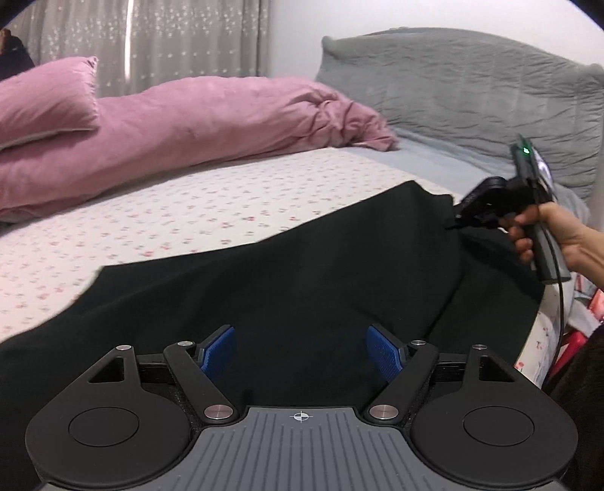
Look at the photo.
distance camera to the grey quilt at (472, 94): 868 mm
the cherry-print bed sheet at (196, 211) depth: 415 mm
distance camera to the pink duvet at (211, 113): 582 mm
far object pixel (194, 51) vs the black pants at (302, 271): pixel (194, 51)
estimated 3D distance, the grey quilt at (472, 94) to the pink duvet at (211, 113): 1024 mm
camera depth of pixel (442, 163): 871 mm
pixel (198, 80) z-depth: 643 mm
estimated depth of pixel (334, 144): 883 mm
